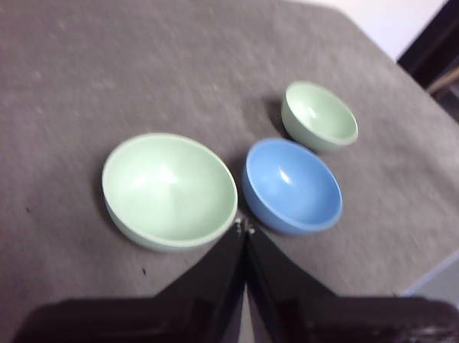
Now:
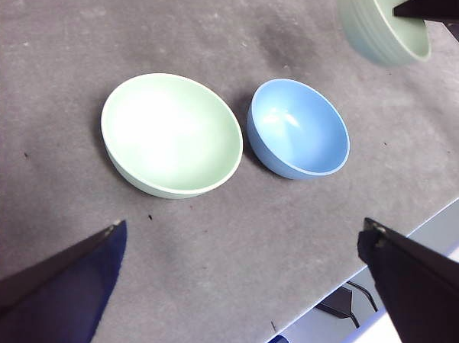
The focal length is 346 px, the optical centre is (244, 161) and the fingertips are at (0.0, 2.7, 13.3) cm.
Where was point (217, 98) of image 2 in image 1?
[213, 156]
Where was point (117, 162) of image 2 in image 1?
[115, 216]
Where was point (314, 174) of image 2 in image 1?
[308, 228]
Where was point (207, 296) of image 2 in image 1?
out of view
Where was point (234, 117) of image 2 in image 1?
[229, 173]
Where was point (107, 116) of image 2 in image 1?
[108, 173]
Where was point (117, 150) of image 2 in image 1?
[117, 204]
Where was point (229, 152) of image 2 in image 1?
[224, 206]
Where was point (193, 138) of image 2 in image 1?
[190, 193]
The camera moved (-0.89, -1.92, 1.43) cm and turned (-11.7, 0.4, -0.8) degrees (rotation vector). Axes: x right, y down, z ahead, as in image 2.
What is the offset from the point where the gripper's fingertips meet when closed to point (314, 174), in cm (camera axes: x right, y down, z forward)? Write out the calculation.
Same point in image 1: (308, 228)
Lens distortion: small
With the camera's turn undone = (308, 228) rotated by (11.7, -0.4, 0.8) degrees = (304, 157)
Parallax in y = 157 − 174 = -17 px
Pixels from centre = 157 − 161 = -4 px
Depth = (focal length × move down − pixels from centre × move ahead) ÷ parallax = (346 × (-1.92) − (-4) × 1.43) ÷ (-17) = (-664.32 − (-5.72)) ÷ (-17) = -658.6 ÷ (-17) = 38.7 cm
Right of the camera = (x − centre x) × depth ÷ focal length = (314 − 244) × 38.7 ÷ 346 = 7.8 cm
Down from the camera = (y − centre y) × depth ÷ focal length = (174 − 161) × 38.7 ÷ 346 = 1.5 cm
From the fingertips = (right, down, depth) − fingertips = (7.8, 1.5, 38.7) − (0.0, 2.7, 13.3) = (7.8, -1.2, 25.4) cm
Between the fingers? no
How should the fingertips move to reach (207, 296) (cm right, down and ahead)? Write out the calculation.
Same point in image 1: out of view, so can't triangulate
Depth ≈ 32.7 cm
Right of the camera = (x − centre x) × depth ÷ focal length = (207 − 244) × 32.7 ÷ 346 = -3.5 cm
Down from the camera = (y − centre y) × depth ÷ focal length = (296 − 161) × 32.7 ÷ 346 = 12.8 cm
From the fingertips = (right, down, depth) − fingertips = (-3.5, 12.8, 32.7) − (0.0, 2.7, 13.3) = (-3.5, 10.1, 19.4) cm
Between the fingers? no
